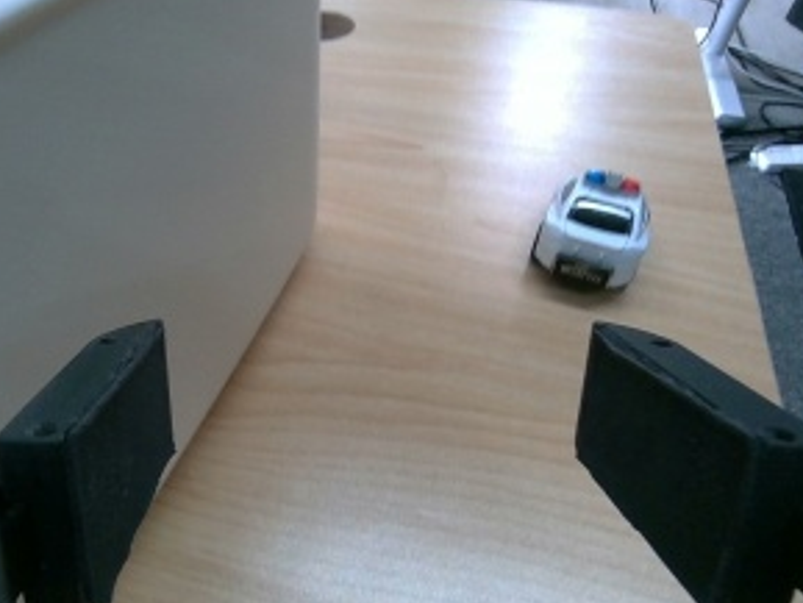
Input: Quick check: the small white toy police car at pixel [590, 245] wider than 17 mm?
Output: Yes
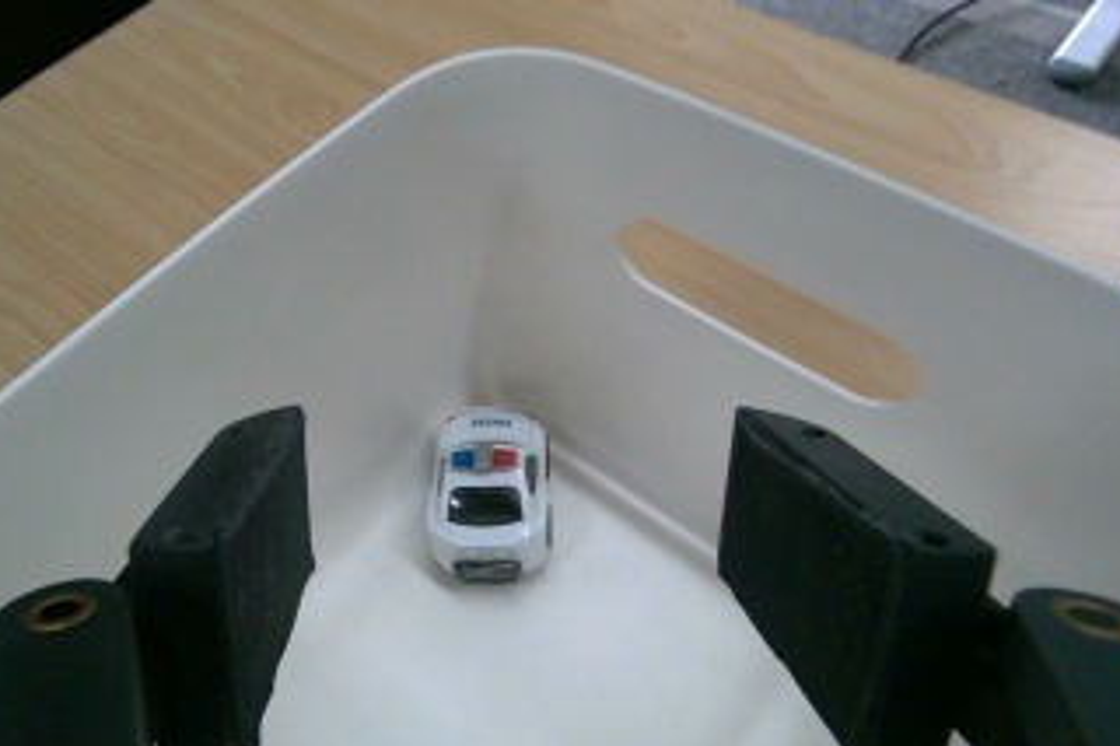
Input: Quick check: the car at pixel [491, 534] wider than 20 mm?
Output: Yes
